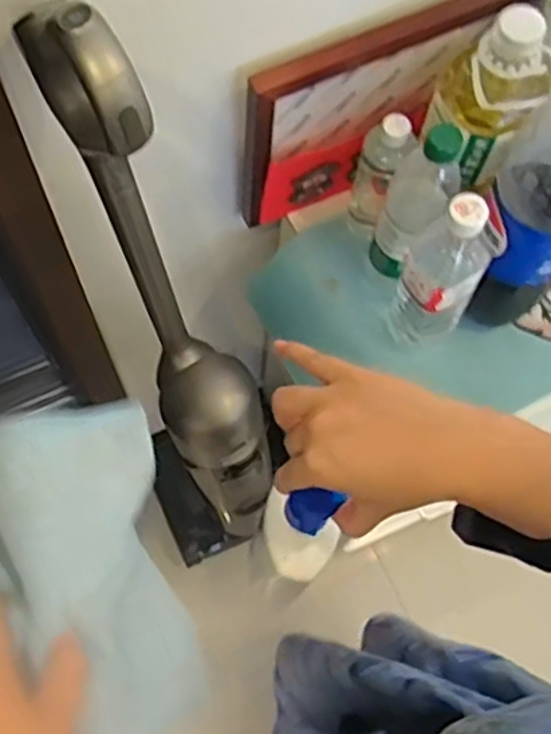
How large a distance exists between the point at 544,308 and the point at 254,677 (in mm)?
903

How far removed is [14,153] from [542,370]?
589mm

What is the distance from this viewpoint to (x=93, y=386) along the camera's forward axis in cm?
116.5

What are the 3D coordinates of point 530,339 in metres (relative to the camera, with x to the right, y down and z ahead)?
(0.270, -0.026, 0.870)

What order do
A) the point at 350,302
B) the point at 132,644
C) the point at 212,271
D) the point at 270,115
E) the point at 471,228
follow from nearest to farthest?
the point at 132,644 < the point at 471,228 < the point at 270,115 < the point at 350,302 < the point at 212,271

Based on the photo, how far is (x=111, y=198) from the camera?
2.076ft

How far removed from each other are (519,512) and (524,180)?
356 millimetres

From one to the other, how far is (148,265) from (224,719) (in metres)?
1.007

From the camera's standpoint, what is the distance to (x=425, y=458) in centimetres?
41.5

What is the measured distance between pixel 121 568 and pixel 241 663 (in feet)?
3.690

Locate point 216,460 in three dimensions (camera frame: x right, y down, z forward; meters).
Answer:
(-0.077, 0.117, 0.944)

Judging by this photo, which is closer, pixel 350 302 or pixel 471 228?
pixel 471 228

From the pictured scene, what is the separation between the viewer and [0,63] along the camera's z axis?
1.891 ft

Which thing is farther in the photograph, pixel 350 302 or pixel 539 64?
pixel 350 302

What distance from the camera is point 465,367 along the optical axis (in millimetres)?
866

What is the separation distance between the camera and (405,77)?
0.813 metres

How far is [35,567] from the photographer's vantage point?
0.363 m

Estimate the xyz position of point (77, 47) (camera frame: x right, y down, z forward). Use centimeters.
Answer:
(-11.1, -17.4, 42.9)

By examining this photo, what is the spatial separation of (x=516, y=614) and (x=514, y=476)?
3.176 ft

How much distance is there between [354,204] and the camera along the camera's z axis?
0.880m

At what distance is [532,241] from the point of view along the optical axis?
720 mm

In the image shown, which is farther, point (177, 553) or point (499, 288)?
point (177, 553)

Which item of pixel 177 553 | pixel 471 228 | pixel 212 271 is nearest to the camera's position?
pixel 471 228
